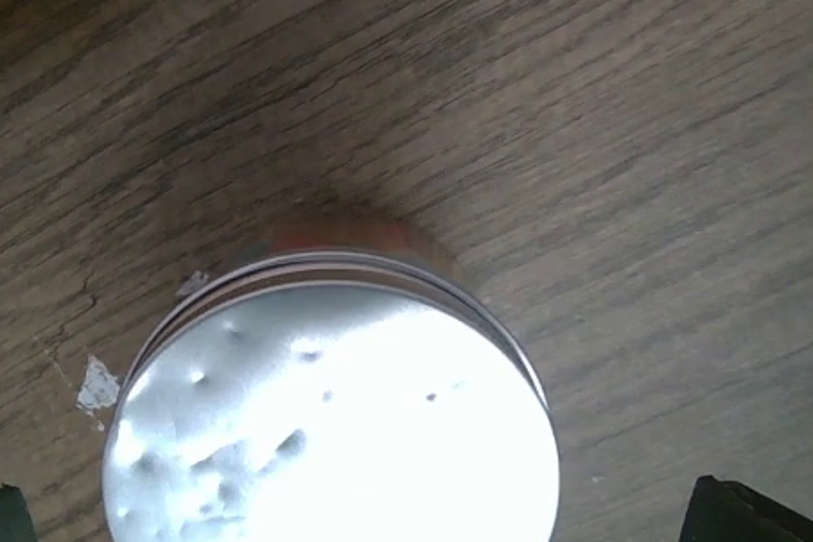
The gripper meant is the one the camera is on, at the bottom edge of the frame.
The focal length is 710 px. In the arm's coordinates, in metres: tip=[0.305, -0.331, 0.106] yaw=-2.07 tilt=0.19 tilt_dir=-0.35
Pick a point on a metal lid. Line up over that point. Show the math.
Metal lid: pixel (334, 462)
Going straight down, the gripper lands at: (364, 431)
Offset right in the picture ≈ -0.005 m
Offset up in the picture ≈ -0.006 m
Picture right, in the arm's axes = (cos(yaw), sin(yaw)) = (cos(-2.07), sin(-2.07)) = (-0.479, -0.878)
Picture up, in the arm's axes = (-sin(yaw), cos(yaw)) = (0.878, -0.479)
Move = offset right × picture right + offset up × picture up = -0.005 × (-0.479, -0.878) + (-0.006) × (0.878, -0.479) = (-0.003, 0.007) m
Target = tip + move = (0.305, -0.331) + (-0.003, 0.007) = (0.302, -0.324) m
Length of the move = √((-0.003)² + 0.007²) = 0.008 m
Already lined up (within 0.02 m)? 0.008 < 0.02, so yes
